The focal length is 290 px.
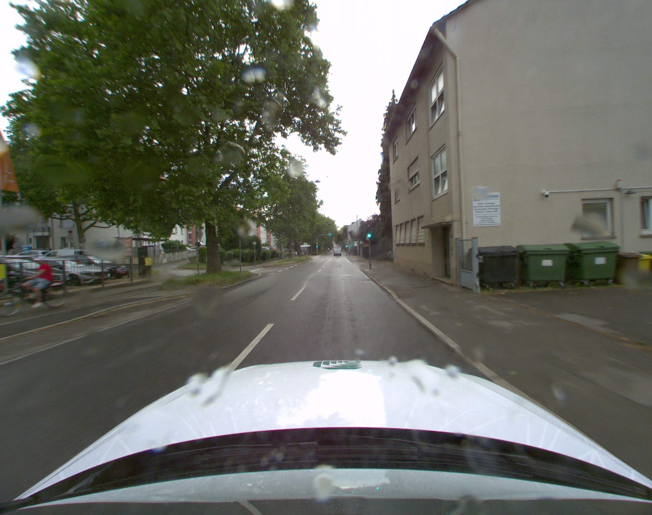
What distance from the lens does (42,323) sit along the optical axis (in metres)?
7.23

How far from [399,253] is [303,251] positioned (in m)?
42.9

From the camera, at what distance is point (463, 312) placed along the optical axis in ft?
22.3

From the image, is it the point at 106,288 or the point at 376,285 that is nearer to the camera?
the point at 376,285

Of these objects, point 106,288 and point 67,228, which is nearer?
point 106,288

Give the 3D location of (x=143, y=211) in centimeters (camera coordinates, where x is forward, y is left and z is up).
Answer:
(1325, 816, 206)

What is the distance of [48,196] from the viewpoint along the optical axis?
1040 inches

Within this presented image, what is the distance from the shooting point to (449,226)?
35.6ft

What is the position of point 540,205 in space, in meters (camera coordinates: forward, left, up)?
(10.39, -7.82, 1.85)

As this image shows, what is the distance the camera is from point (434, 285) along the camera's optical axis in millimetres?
11179

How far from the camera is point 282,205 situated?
123 feet

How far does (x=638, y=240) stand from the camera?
10246mm

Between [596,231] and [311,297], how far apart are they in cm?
1066

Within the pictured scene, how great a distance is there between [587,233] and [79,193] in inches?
910

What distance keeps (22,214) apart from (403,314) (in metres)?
43.9

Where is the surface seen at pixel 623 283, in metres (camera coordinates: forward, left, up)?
(9.17, -9.58, -0.83)

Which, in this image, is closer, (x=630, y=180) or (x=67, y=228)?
(x=630, y=180)

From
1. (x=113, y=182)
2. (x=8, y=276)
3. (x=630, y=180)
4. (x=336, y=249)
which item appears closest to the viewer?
(x=630, y=180)

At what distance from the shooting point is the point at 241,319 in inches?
265

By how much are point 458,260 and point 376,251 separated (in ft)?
74.0

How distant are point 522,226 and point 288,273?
14.1m

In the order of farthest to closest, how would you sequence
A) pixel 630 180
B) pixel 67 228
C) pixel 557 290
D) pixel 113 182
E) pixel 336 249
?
pixel 336 249, pixel 67 228, pixel 113 182, pixel 630 180, pixel 557 290

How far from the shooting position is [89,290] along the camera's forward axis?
1412cm
